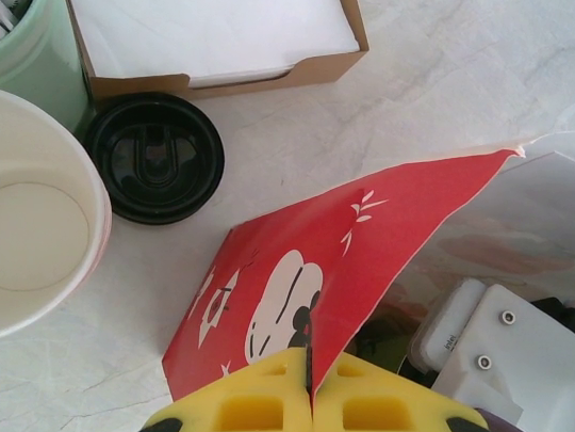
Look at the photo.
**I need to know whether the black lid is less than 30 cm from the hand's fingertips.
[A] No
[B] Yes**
B

